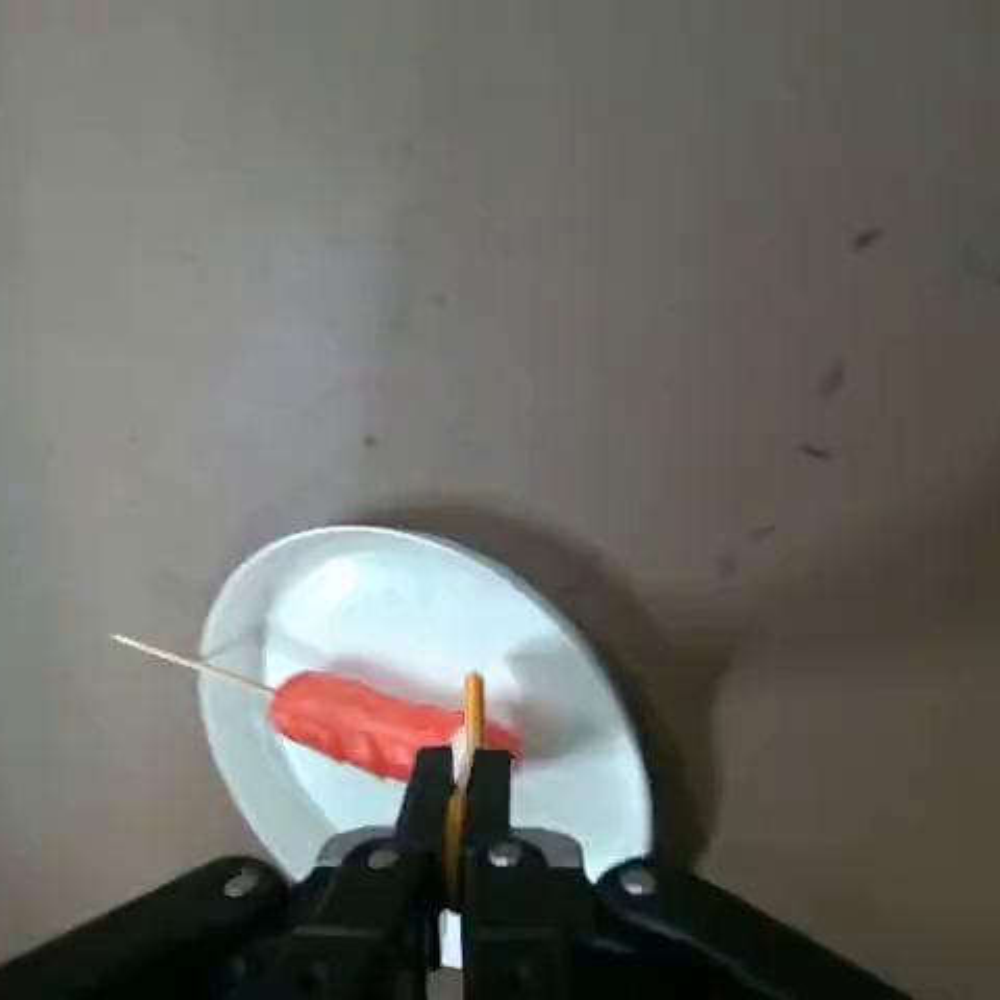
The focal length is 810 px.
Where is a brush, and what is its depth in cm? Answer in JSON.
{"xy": [471, 719], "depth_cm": 17.9}
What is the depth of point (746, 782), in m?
0.257
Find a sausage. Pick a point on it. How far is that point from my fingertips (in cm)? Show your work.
Where the fingertips would meet: pixel (466, 786), depth: about 15.6 cm
Sausage: pixel (373, 723), depth: about 28.2 cm
Ahead = object depth - fingertip depth = 28.2 - 15.6 = 12.6 cm
Right of the fingertips: about -4.0 cm
Down from the fingertips: about 2.3 cm
Straight-line distance = sqrt(ahead^2 + right^2 + down^2) = sqrt(12.6^2 + (-4.0)^2 + 2.3^2) = 13.4 cm
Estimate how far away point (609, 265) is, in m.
0.225
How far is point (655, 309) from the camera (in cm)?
22.4
